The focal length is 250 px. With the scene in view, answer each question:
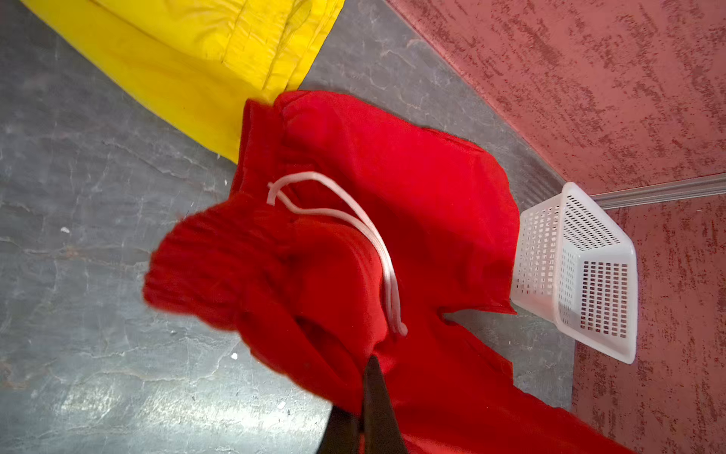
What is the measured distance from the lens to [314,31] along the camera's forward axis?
36.0 centimetres

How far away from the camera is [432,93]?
47.9cm

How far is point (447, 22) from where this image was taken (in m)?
0.47

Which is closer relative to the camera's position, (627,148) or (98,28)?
(98,28)

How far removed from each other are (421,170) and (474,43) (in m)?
0.28

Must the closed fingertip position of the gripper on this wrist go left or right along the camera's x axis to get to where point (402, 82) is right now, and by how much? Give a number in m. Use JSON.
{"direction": "right", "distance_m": 0.075}

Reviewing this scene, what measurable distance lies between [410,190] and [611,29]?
1.294 feet

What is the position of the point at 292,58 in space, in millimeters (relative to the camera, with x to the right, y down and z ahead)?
(-91, -206, 337)

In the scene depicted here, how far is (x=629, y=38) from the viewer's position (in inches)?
15.85

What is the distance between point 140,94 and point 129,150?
0.05m

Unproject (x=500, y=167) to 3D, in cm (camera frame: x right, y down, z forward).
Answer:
(28.2, -11.0, 51.6)

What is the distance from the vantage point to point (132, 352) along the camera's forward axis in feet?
0.79

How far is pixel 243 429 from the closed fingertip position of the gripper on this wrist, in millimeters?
276

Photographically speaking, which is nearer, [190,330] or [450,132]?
[190,330]

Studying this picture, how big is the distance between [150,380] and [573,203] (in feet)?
2.38

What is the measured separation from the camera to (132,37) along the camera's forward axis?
246mm

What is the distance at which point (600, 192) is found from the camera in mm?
743

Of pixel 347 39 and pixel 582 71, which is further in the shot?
pixel 582 71

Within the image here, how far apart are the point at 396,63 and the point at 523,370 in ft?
2.04

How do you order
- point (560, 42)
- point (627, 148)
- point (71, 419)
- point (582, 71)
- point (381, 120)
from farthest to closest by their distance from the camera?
point (627, 148)
point (582, 71)
point (560, 42)
point (381, 120)
point (71, 419)

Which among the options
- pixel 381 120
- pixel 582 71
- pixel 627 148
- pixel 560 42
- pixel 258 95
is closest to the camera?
pixel 258 95

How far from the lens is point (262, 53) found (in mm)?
301

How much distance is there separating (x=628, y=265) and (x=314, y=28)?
2.717ft

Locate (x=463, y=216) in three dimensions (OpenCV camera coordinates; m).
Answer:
(0.189, -0.014, 0.466)

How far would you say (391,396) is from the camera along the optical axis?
162mm

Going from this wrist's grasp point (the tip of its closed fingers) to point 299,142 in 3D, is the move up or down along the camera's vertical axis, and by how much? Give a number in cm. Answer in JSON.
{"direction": "up", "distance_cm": 14.6}

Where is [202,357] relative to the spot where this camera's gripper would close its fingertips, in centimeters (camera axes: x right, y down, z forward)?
(-16.6, 7.9, 17.4)
